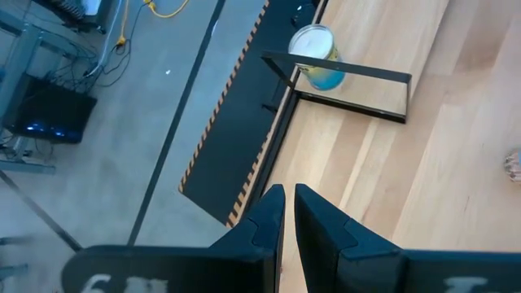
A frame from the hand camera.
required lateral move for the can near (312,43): right
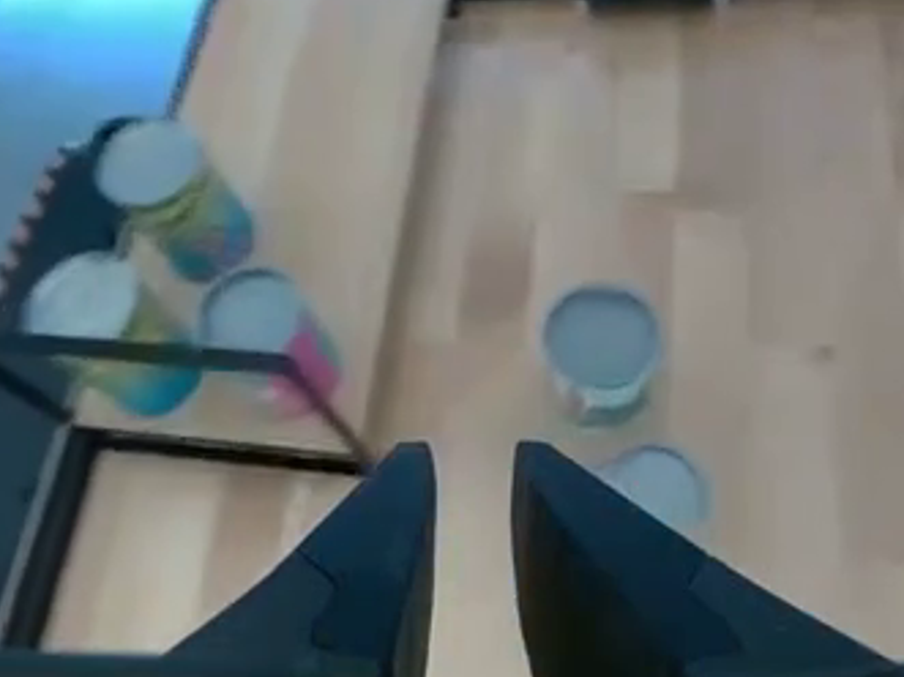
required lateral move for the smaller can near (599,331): right
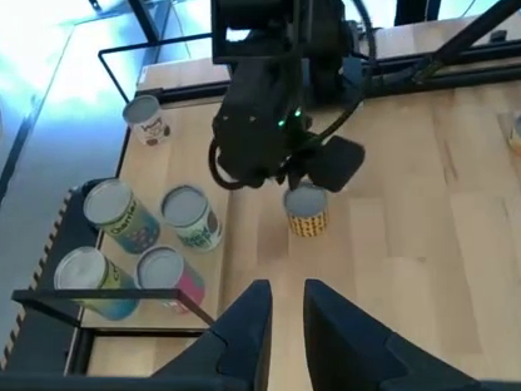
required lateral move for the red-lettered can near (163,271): left
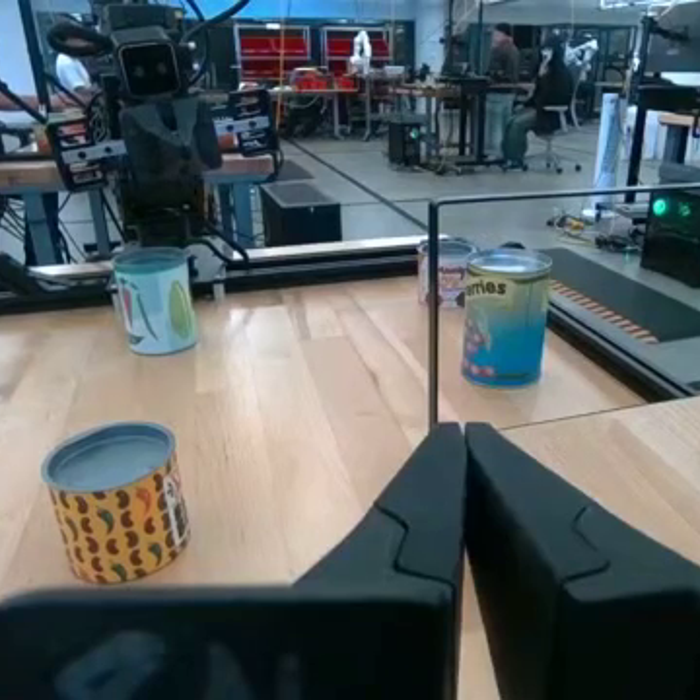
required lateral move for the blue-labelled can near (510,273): right
